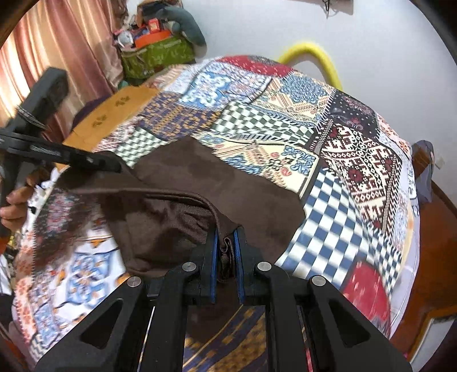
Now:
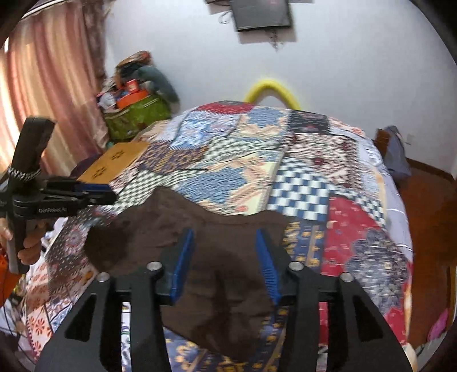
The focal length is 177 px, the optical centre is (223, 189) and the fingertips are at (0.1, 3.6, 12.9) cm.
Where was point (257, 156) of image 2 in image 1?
[283, 153]
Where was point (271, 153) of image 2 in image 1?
[302, 155]
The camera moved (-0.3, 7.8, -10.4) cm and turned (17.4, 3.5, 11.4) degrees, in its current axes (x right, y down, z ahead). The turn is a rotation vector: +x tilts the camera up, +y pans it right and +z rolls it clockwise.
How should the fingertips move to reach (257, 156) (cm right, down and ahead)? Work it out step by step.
Match in image 1: (283, 153)
Lens distortion: small
Corrected for the turn = (283, 153) rotated by (-17.4, -3.5, -11.4) degrees = (267, 197)
Shift in y = 197 − 156 = 41 px
Pixels from centre = 197 − 189 = 8 px
Depth = (focal length × move down − pixels from centre × move ahead) ÷ shift = (177 × 7.8 − 8 × (-10.4)) ÷ 41 = (1380.6 − (-83.2)) ÷ 41 = 1463.8 ÷ 41 = 35.7 cm
Right of the camera ≈ 6.9 cm
Down from the camera ≈ -6.9 cm
Offset = (right, down, depth) − fingertips = (6.9, -6.9, 35.7) − (0.1, 3.6, 12.9) = (6.8, -10.5, 22.8) cm
Would the fingertips close on that exact spot? no
